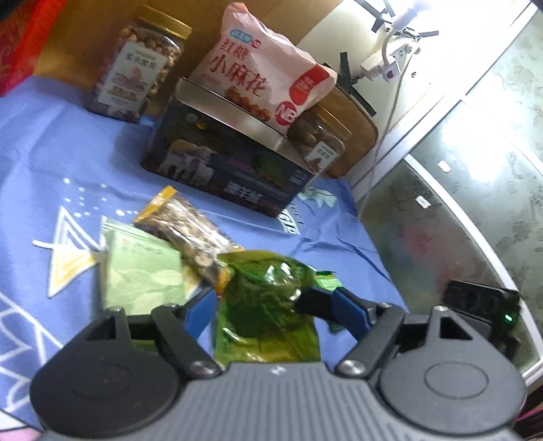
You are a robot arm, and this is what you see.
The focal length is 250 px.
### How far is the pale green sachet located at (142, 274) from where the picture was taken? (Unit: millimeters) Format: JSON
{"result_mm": 136}

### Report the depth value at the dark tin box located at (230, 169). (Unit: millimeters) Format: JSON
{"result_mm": 278}

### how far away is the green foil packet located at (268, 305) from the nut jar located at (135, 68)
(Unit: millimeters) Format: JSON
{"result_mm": 311}

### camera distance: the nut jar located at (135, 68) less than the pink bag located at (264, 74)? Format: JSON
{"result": true}

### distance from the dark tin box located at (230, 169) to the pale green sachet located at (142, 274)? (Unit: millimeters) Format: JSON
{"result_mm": 175}

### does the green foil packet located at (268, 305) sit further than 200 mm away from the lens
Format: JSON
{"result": false}

